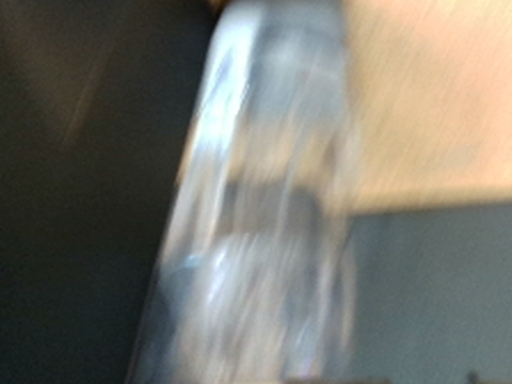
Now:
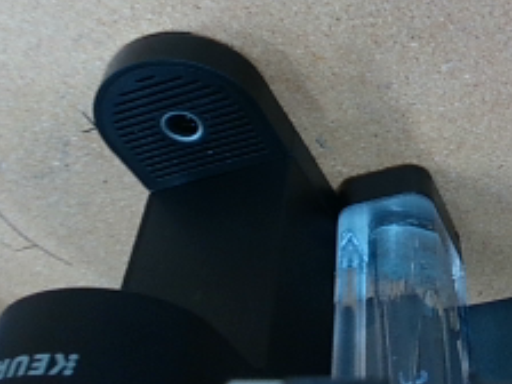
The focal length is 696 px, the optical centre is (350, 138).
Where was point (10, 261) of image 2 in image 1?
out of view
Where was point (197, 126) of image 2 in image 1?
out of view
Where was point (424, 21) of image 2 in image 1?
out of view
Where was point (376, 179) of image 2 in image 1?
out of view
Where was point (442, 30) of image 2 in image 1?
out of view
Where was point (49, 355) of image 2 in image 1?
out of view
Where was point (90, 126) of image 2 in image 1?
out of view
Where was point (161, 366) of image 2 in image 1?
out of view
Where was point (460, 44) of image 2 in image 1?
out of view
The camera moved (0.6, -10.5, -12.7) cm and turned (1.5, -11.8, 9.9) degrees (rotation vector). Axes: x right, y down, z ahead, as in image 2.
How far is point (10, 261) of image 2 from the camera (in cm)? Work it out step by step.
Match in image 1: out of view, so can't triangulate
Estimated depth ~ 65.2 cm
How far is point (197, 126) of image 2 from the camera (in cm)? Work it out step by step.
Match in image 1: out of view, so can't triangulate
Estimated depth ~ 48.2 cm
